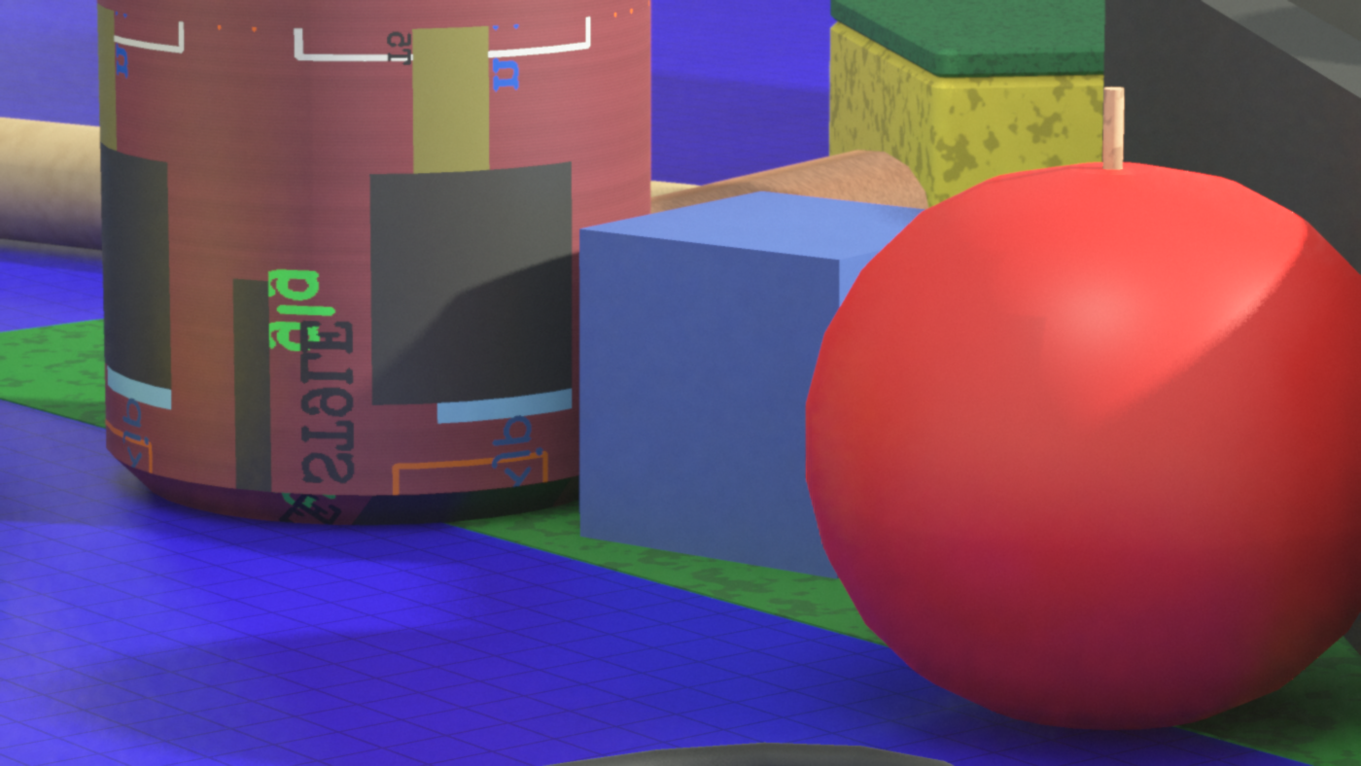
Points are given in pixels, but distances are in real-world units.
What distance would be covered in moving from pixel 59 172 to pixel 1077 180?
407 mm

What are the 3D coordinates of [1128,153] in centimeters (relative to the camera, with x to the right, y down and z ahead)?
(7.8, -4.0, 83.7)

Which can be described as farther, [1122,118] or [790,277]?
[790,277]

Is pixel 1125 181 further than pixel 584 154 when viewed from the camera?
No

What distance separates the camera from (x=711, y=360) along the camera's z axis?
0.705 meters

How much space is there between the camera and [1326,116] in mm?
671

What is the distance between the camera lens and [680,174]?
43.09 inches

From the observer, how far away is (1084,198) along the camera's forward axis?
1.955 feet

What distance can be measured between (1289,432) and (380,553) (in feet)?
0.586

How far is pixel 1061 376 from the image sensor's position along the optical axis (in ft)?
1.900

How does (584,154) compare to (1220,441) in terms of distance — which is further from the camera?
(584,154)

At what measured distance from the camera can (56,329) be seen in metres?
0.896

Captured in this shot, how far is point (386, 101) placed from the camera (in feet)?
2.341

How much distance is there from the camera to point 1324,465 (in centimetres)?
58.5

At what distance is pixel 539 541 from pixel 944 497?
0.146 metres

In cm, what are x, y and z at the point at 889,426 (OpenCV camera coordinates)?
(2.6, 0.5, 59.0)

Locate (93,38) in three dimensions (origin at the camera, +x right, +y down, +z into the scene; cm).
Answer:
(-16.5, -9.7, 134.9)

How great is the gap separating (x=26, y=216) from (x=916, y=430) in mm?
424

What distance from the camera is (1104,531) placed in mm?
578

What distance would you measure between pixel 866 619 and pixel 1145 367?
0.183ft
